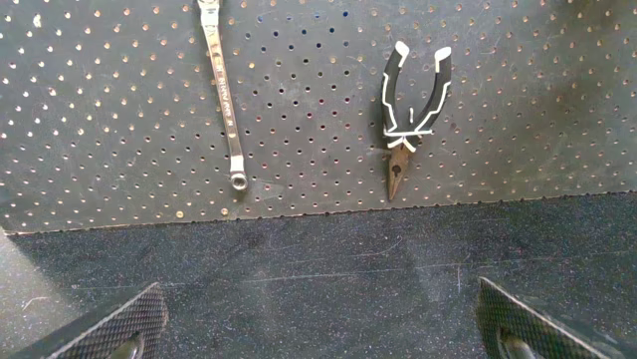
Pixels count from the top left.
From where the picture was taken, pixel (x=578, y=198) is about 38 cm away.
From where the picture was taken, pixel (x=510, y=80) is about 32 cm away.
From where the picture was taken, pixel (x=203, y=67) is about 31 cm away.
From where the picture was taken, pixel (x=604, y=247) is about 31 cm away.
